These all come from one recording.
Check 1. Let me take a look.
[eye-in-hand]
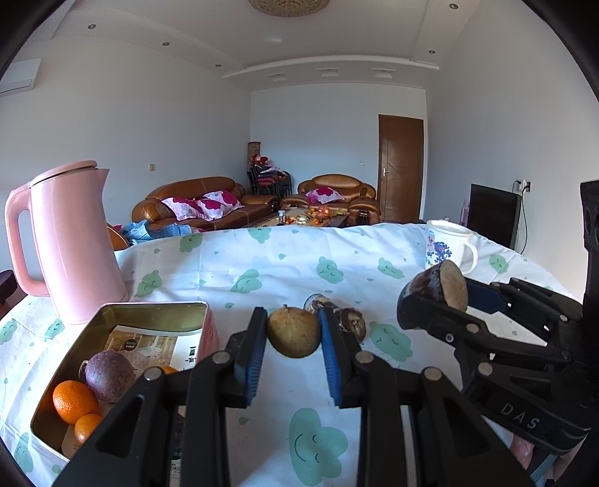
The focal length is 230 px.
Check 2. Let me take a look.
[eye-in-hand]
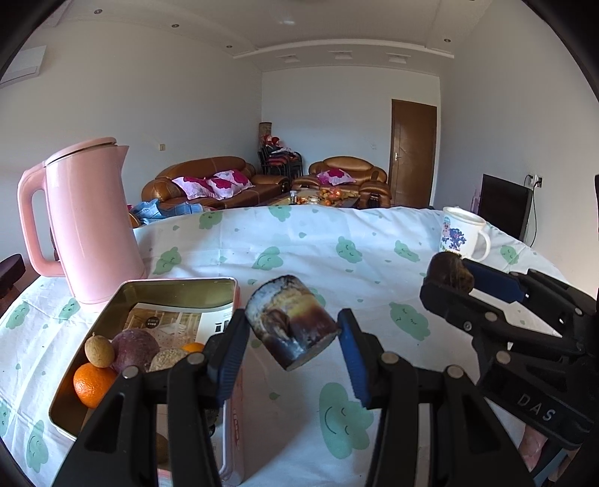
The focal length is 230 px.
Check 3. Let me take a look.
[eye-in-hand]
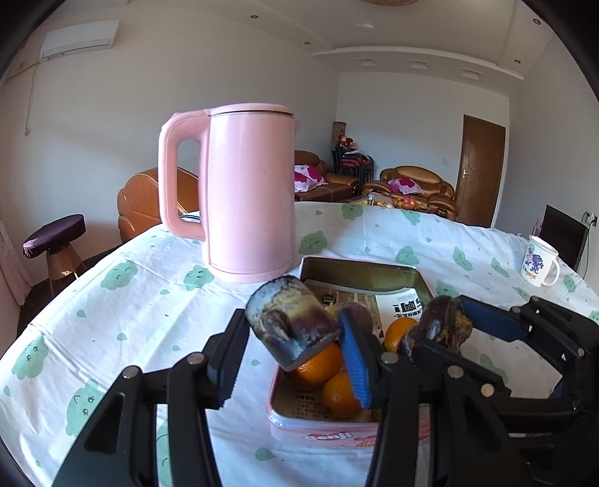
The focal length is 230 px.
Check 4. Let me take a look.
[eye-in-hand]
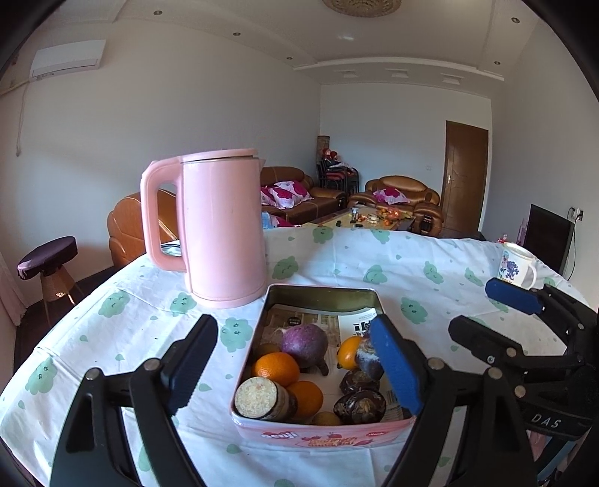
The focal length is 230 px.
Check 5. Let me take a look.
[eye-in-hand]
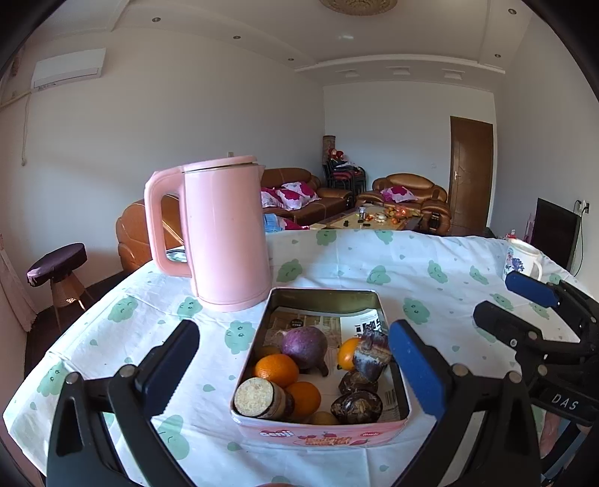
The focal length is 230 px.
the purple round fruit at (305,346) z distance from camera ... 22 centimeters.
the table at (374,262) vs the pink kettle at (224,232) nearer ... The pink kettle.
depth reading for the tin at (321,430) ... 14 centimeters.
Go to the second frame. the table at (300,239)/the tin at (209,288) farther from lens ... The table.
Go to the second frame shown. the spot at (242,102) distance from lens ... 346 centimeters.
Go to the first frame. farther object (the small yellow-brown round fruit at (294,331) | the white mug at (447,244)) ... The white mug.
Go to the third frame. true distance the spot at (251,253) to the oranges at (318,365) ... 18 centimeters.
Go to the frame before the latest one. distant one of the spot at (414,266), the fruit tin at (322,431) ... The spot at (414,266).
